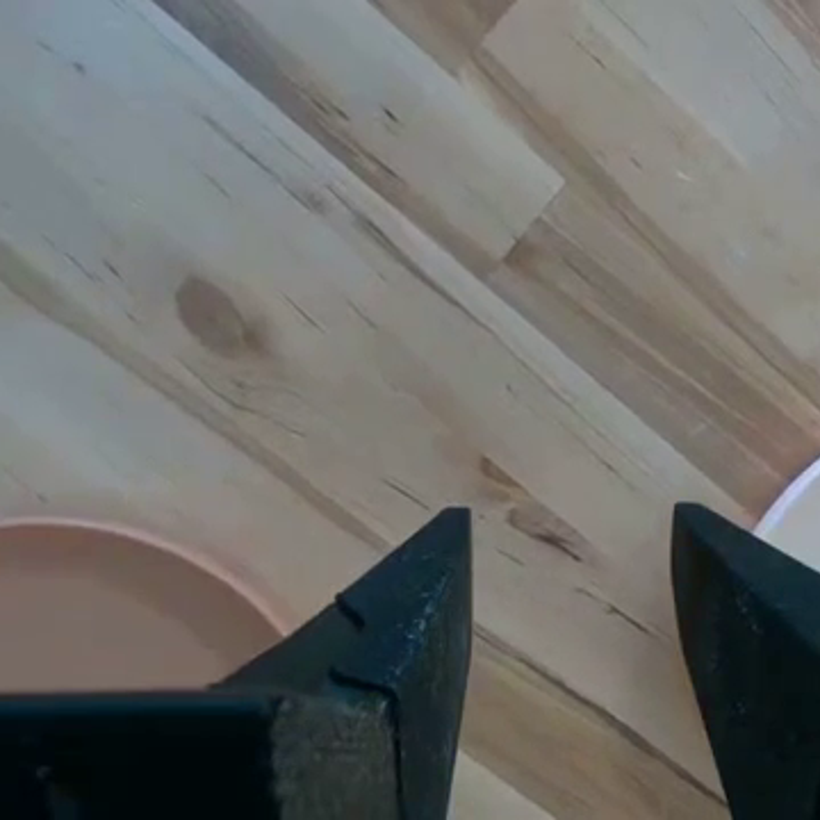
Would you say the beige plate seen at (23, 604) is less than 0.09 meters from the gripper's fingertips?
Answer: no
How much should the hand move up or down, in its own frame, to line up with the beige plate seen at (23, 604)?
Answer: down: 0.090 meters
